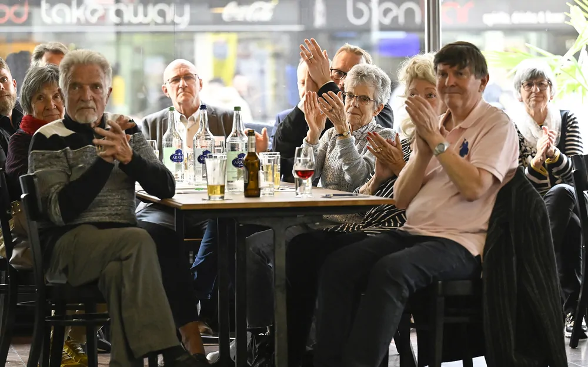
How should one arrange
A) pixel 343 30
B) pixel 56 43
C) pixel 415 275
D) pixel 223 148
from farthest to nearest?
1. pixel 343 30
2. pixel 56 43
3. pixel 223 148
4. pixel 415 275

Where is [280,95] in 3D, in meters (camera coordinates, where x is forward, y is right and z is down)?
(11.05, -0.10, -0.64)

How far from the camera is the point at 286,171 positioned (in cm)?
792

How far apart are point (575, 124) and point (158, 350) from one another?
15.4ft

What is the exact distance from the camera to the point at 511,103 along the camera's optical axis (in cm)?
1128

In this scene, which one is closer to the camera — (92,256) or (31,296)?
(92,256)

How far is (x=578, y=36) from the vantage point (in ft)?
37.1

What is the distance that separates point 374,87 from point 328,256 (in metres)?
1.56

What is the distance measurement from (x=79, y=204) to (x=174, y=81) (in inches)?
151

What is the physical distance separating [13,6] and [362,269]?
19.3 feet

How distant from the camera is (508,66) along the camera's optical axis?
11.2 m

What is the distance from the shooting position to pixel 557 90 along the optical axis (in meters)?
10.9

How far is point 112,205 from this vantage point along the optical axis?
5547 mm

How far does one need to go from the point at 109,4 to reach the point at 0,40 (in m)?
0.80

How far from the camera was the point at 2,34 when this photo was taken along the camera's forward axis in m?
10.5

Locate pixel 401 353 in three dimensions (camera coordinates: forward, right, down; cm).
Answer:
(583, 41, 65)

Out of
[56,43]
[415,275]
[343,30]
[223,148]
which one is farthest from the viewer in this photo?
[343,30]

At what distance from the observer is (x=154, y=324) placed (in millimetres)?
5074

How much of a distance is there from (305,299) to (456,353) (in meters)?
0.81

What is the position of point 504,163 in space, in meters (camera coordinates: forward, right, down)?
(5.12, 0.71, -0.07)

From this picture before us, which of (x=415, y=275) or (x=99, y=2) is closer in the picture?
(x=415, y=275)

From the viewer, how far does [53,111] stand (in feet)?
22.4

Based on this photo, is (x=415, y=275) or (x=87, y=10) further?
(x=87, y=10)
